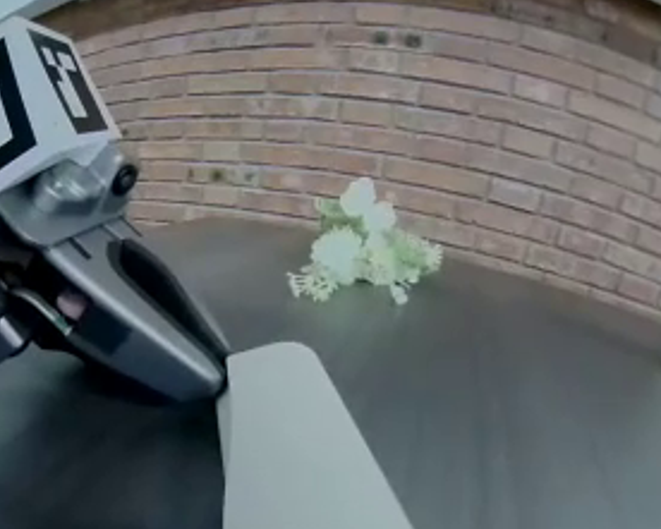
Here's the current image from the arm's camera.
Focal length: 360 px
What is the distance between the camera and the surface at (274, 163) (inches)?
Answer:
37.3 in
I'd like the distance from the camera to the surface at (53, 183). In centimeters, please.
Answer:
13.8 cm
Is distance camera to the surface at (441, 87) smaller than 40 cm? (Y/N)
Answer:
N
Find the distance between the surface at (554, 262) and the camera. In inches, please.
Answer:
31.2 in
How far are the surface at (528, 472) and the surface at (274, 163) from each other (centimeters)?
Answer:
90.2 cm
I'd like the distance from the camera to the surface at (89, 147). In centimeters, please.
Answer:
15.8 cm
